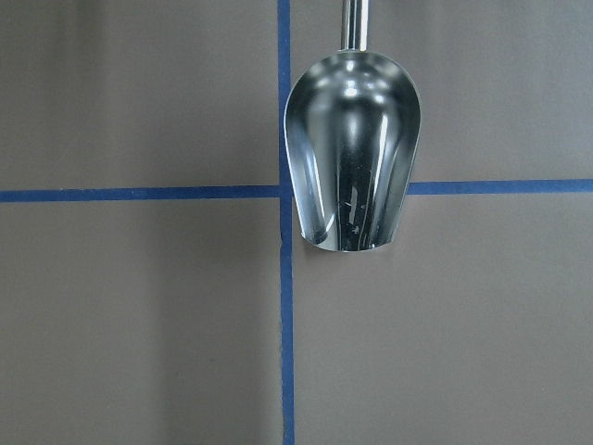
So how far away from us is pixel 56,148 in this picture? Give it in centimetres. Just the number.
35.9
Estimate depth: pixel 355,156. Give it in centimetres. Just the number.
31.3
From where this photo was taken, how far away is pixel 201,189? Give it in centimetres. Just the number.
35.2
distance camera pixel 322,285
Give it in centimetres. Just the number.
34.8
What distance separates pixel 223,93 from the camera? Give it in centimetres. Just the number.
35.0
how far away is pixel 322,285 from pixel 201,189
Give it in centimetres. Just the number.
12.7
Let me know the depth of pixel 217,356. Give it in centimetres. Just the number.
35.5
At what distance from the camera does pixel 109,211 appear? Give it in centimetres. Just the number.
35.7
